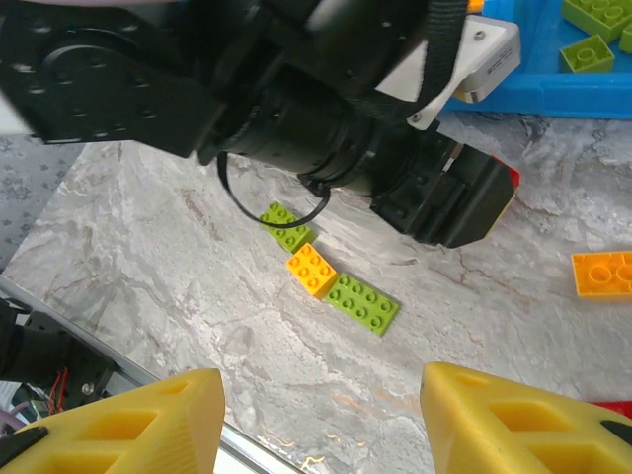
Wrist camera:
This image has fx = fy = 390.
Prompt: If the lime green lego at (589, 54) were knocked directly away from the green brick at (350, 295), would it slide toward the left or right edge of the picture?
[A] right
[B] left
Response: [A]

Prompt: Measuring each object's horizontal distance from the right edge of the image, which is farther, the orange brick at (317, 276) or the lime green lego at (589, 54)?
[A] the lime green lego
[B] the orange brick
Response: [B]

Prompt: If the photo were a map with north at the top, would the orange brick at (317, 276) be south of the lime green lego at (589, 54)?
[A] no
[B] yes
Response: [B]

